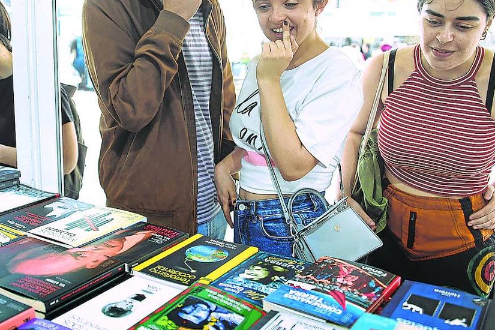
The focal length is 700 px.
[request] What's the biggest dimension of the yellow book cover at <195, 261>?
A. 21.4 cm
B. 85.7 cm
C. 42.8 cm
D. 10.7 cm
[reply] A
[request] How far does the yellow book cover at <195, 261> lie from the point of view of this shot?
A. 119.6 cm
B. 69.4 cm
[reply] A
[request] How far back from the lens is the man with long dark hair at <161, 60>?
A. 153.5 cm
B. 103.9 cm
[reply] A
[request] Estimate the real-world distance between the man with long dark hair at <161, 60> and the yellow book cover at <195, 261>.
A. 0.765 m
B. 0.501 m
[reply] B
